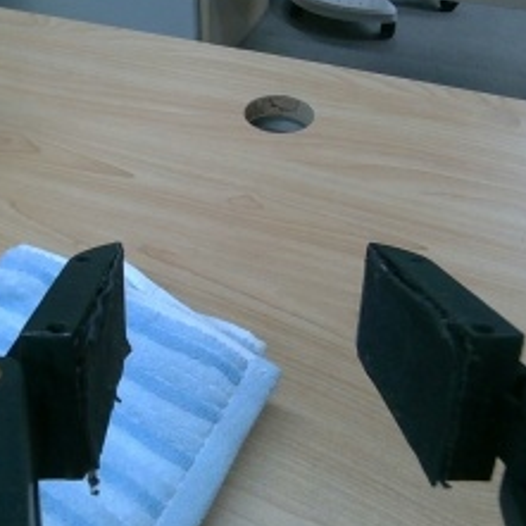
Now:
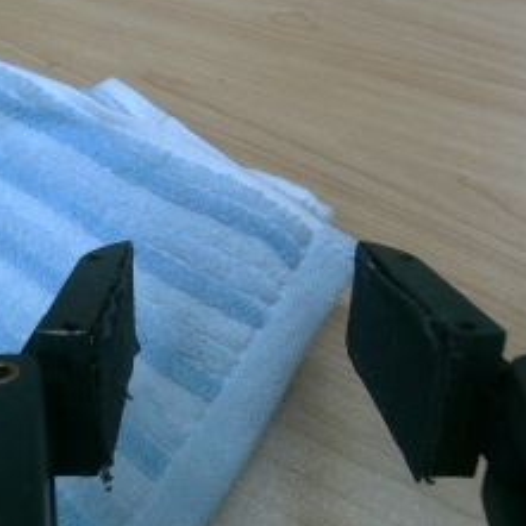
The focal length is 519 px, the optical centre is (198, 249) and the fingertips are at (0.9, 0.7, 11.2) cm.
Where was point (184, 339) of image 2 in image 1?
[171, 432]
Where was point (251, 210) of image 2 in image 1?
[209, 349]
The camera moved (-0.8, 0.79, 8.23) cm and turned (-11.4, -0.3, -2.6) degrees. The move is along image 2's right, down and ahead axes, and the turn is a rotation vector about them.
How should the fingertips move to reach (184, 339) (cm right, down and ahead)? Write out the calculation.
In image 1: (171, 432)
Lens distortion: small, but there's too little parallax to triangulate reliably
Depth: about 11.4 cm
Right of the camera = (x - centre x) * depth / focal length = (184 - 198) * 11.4 / 519 = -0.3 cm
Down from the camera = (y - centre y) * depth / focal length = (339 - 249) * 11.4 / 519 = 2.0 cm
From the fingertips = (right, down, depth) - fingertips = (-0.3, 2.0, 11.4) - (0.9, 0.7, 11.2) = (-1.2, 1.3, 0.2) cm
If I closed now, would that point be between the fingertips? maybe
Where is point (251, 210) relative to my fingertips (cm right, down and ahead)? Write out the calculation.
In image 1: (209, 349)
Lens distortion: small
With the camera's turn undone = (209, 349) rotated by (11.4, 0.3, 2.6) degrees = (209, 245)
Disparity in x = 209 - 251 = -42 px
Pixels from centre = 209 - 198 = 11 px
Depth = (focal length * move right - pixels from centre * move ahead) / disparity = (519 * (-0.8) - 11 * 8.23) / (-42) = (-415.2 - 90.53) / (-42) = -505.73 / (-42) = 12.0 cm
Right of the camera = (x - centre x) * depth / focal length = (251 - 198) * 12.0 / 519 = 1.2 cm
Down from the camera = (y - centre y) * depth / focal length = (210 - 249) * 12.0 / 519 = -0.9 cm
From the fingertips = (right, down, depth) - fingertips = (1.2, -0.9, 12.0) - (0.9, 0.7, 11.2) = (0.3, -1.6, 0.8) cm
If I closed now, would that point be between the fingertips? maybe
